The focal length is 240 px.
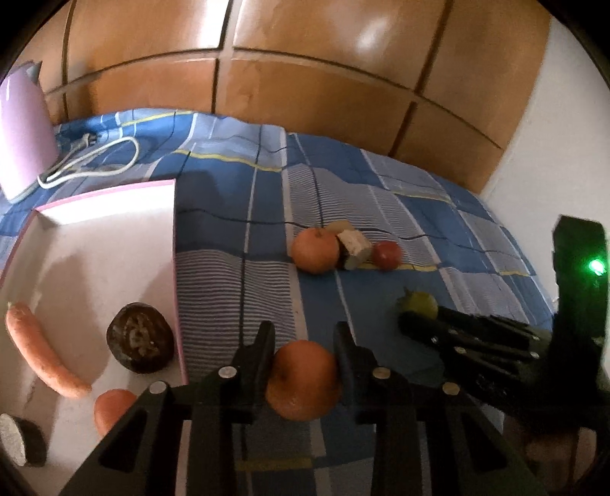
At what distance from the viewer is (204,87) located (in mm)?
306

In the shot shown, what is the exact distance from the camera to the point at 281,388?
3.67 inches

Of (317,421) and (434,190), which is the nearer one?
(317,421)

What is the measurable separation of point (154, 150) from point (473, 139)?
0.708m

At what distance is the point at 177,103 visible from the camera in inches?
12.39

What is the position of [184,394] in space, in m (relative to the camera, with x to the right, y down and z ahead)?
(-0.043, 0.046, 0.068)

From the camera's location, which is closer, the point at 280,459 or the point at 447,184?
the point at 280,459

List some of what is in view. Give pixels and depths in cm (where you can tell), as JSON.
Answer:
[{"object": "dark halved fruit", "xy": [140, 338], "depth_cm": 10.0}, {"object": "orange fruit", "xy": [303, 382], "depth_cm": 9.1}, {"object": "carrot", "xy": [38, 351]}, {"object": "bedspread", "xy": [400, 198], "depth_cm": 32.4}]

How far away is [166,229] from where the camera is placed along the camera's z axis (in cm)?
18.3

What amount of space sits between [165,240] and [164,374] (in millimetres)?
114

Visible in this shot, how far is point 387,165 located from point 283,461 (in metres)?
0.467

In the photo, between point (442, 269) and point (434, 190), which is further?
point (434, 190)

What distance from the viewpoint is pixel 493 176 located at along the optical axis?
513 millimetres

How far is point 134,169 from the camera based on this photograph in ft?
0.752

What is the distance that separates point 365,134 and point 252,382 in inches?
19.57

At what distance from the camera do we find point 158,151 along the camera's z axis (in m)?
0.274

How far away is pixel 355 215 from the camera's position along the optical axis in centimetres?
25.9

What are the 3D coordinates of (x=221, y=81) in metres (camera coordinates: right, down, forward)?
(-0.147, -0.333, 0.305)
